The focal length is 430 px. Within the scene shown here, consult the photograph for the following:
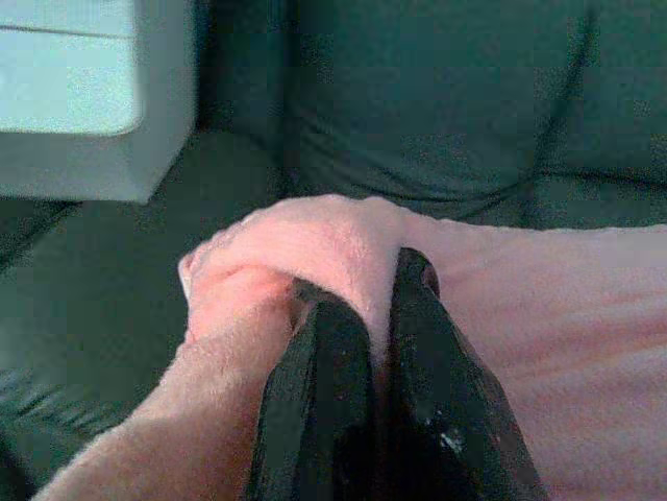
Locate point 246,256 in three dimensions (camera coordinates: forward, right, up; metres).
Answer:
(0.111, -0.024, -0.002)

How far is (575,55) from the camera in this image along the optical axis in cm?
78.1

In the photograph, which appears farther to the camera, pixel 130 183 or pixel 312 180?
pixel 312 180

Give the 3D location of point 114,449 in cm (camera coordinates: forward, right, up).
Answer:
(6.2, -3.3, -3.0)

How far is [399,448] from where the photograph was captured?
0.062 metres

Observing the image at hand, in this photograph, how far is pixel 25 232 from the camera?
46.3cm

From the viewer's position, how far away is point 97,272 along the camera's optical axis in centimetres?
42.3

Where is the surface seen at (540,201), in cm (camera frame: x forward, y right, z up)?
(88.0, 43.1, 10.1)

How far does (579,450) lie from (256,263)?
0.261 feet

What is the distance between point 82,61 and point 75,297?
0.708 ft

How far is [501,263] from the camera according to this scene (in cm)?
12.7

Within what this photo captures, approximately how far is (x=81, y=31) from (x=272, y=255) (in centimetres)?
38.5

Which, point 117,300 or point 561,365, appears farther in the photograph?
point 117,300

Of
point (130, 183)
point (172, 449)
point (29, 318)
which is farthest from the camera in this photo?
point (130, 183)

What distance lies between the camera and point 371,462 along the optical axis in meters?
0.061

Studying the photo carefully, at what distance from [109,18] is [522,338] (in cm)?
42.3

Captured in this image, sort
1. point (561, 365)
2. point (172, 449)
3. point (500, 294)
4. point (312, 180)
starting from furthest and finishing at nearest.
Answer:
point (312, 180)
point (500, 294)
point (561, 365)
point (172, 449)

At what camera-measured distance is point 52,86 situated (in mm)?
376

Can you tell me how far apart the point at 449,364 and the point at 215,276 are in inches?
3.13

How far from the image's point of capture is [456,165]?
2.599 feet

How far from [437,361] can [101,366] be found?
370 mm

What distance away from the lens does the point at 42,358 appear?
1.139ft

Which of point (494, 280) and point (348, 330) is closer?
point (348, 330)
